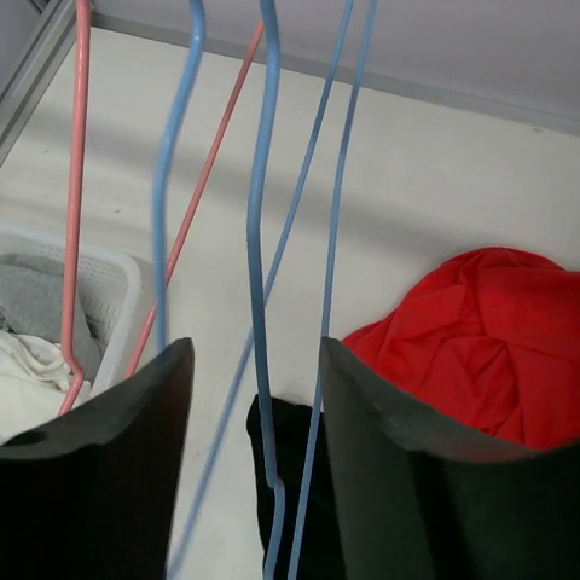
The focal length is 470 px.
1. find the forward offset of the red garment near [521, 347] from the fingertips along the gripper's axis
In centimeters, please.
About 15.9 cm
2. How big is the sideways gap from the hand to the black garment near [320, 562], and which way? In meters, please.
Right 0.055 m
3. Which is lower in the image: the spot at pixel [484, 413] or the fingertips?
The spot at pixel [484, 413]
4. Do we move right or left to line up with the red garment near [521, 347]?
Right
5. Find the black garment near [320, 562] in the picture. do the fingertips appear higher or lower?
Higher
